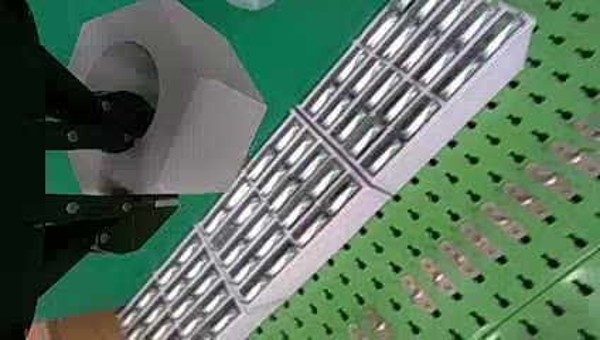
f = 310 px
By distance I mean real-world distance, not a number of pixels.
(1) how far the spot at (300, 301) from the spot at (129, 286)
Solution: 39.1 centimeters
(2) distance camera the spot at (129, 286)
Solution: 69.1 centimeters
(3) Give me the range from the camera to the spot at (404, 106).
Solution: 49.7 centimeters
